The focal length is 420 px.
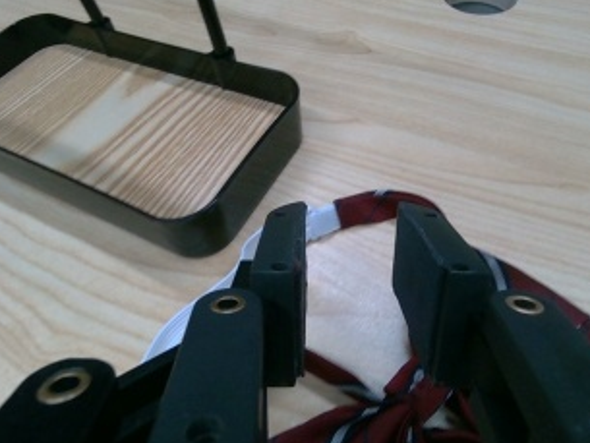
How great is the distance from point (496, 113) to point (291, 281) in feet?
0.632

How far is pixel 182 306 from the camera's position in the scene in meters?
0.175

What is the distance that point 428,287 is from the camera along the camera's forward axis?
0.258 ft

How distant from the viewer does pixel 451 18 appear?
0.273 metres

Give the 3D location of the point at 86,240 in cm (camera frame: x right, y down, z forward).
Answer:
(-9.7, 0.9, 20.1)

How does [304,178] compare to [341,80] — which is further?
[341,80]

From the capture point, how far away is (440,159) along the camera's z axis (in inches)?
8.05

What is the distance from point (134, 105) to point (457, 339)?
0.726 feet

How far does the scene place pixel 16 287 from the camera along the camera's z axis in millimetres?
190

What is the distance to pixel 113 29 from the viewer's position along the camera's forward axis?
255mm

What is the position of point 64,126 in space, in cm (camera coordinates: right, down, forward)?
(-12.6, -5.2, 23.7)

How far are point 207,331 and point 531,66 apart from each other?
253mm

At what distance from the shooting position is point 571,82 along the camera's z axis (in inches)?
8.91

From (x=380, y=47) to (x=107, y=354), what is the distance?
0.227 m

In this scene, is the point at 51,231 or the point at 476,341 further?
the point at 51,231

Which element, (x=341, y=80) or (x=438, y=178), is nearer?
(x=438, y=178)

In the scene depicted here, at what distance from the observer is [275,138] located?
0.630 feet

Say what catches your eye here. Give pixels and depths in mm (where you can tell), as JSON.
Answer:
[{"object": "dark red striped tie", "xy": [411, 407]}, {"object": "tray", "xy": [227, 211], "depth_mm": 176}]
